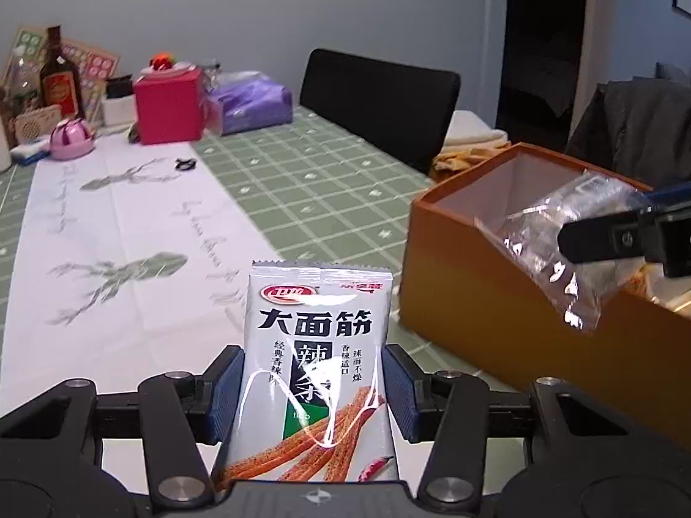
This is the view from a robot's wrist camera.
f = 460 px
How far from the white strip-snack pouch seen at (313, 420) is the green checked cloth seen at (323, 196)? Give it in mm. 478
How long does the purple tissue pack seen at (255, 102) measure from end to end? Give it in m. 0.158
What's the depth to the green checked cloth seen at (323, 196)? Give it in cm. 59.8
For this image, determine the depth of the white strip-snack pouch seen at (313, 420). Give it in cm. 13.6
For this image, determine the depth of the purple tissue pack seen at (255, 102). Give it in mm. 823
